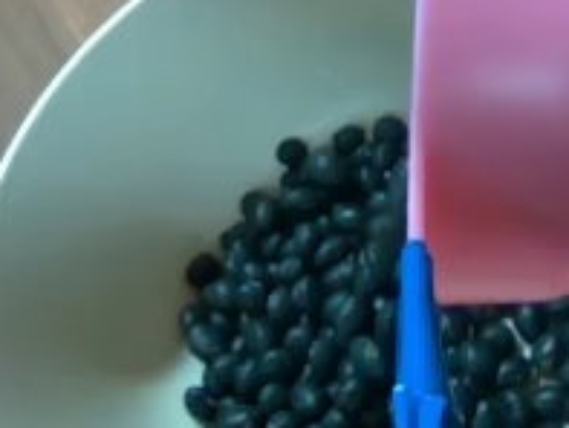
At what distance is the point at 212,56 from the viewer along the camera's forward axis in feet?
0.854

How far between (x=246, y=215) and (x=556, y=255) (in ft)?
0.490

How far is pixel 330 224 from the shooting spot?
0.259 meters

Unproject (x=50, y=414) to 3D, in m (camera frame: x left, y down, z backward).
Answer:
(0.052, 0.046, -0.229)

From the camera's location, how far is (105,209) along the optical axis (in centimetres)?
25.7

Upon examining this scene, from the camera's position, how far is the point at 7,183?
0.797ft

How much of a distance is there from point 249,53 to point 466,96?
147 millimetres

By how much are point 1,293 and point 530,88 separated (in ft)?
0.506

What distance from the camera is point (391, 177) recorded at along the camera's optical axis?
0.843 ft

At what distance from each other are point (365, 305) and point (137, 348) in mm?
64

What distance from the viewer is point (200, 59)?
0.852 feet

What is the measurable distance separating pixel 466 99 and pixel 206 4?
0.468 ft

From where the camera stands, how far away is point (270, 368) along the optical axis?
0.787 feet

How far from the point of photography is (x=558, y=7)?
0.121 m

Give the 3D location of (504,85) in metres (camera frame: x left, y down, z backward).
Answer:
(-0.029, -0.017, -0.122)

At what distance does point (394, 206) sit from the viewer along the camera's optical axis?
249mm

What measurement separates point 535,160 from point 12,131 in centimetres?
32.0

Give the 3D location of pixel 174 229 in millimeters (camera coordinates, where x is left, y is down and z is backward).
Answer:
(29, 4, -270)
